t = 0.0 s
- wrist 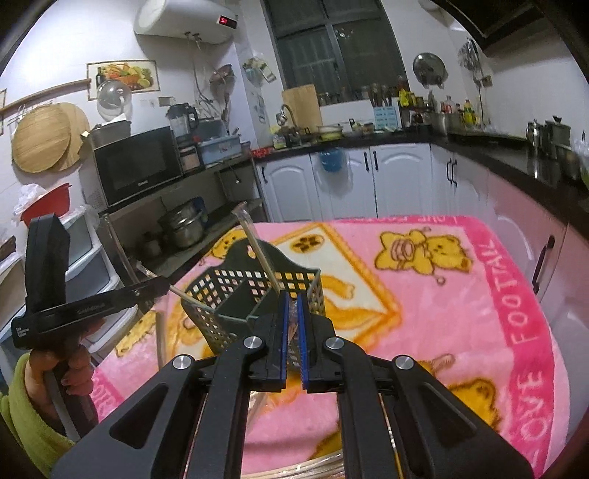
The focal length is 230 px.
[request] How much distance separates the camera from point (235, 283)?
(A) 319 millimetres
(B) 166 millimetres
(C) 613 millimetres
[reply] A
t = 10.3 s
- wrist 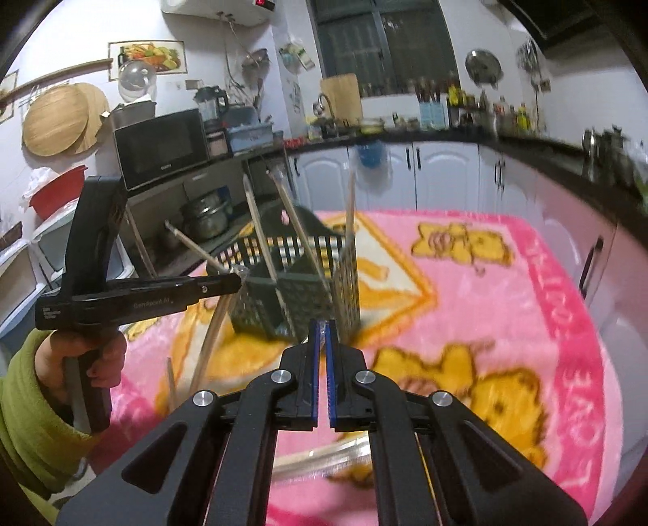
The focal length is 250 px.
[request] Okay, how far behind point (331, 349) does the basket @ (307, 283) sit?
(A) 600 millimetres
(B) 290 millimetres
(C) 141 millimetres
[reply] C
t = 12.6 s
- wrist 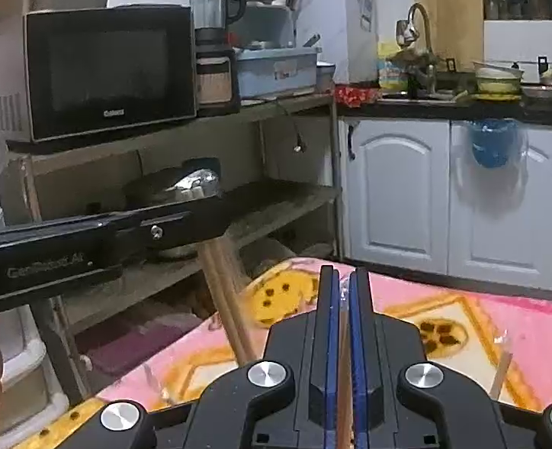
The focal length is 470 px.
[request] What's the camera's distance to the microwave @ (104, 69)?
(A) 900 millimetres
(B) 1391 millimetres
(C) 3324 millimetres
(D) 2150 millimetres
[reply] A
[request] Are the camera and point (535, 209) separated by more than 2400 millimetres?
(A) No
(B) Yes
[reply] A
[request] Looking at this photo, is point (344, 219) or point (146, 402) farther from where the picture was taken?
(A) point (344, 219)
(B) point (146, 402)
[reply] A
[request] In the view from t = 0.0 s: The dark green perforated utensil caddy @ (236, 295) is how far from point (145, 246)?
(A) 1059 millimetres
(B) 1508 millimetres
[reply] A
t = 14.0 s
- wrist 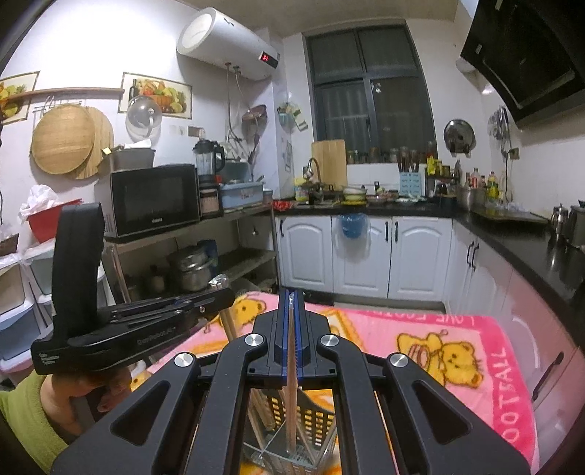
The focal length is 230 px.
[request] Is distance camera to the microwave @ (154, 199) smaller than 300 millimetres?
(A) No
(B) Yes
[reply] A
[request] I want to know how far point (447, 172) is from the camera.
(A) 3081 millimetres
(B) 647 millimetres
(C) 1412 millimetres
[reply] C
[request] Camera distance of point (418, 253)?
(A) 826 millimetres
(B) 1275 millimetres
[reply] B
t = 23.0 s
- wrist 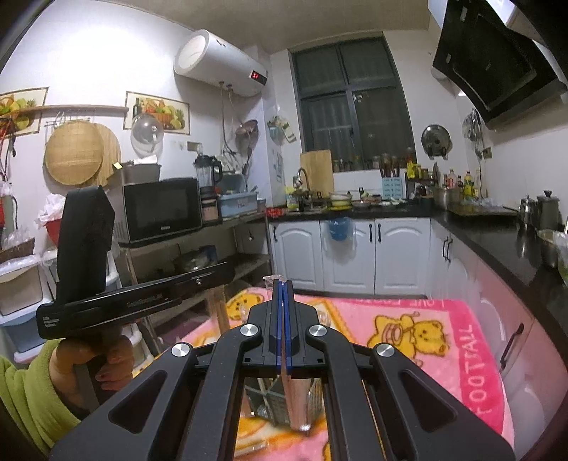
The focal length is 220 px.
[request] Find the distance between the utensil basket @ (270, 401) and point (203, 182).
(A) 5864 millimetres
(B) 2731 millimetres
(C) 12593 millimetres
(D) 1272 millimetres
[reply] D
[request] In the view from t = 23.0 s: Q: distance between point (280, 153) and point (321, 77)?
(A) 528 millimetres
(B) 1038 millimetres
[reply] B
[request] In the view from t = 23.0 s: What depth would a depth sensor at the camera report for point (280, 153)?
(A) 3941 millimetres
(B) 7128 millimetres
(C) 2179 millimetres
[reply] C
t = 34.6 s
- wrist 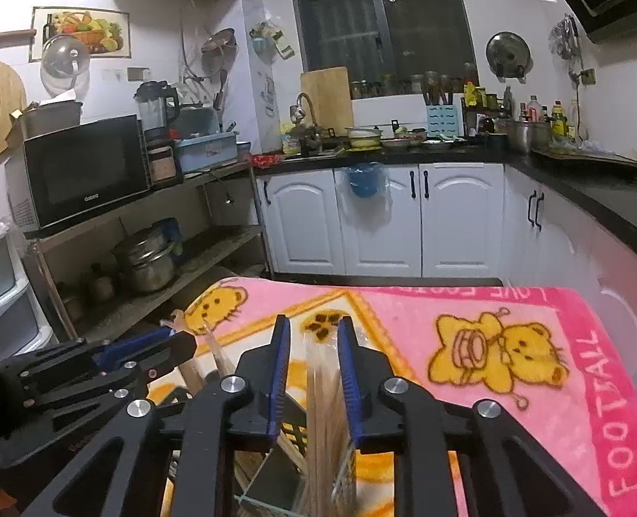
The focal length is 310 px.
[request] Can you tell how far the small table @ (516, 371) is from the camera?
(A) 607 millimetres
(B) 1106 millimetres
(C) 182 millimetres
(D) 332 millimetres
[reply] D
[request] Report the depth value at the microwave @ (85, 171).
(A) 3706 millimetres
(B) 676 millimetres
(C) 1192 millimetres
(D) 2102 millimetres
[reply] B
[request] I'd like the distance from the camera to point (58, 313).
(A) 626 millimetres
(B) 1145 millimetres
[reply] A
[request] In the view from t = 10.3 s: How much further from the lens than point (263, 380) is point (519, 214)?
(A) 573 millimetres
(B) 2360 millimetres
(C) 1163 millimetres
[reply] A
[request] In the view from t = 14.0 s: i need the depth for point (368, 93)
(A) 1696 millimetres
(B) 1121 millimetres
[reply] A
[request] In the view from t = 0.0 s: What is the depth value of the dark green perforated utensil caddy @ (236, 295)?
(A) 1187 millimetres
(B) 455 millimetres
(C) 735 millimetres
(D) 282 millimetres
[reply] D
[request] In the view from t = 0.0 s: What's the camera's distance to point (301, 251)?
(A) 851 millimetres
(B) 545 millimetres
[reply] B
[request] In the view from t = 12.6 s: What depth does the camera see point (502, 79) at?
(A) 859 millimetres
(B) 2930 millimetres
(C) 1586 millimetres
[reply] C
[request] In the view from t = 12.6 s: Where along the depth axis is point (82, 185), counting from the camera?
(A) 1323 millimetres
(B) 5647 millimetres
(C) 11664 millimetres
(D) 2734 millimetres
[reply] A
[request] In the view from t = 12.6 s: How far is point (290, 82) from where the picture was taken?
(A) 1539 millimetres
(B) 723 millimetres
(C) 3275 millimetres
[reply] A
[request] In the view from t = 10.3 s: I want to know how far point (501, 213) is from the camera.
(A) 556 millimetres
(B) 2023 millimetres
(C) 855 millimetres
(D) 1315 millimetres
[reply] C
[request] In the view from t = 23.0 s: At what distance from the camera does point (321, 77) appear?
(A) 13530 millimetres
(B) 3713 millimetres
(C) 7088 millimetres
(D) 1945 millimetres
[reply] D
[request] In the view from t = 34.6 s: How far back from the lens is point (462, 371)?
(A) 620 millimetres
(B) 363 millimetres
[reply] B
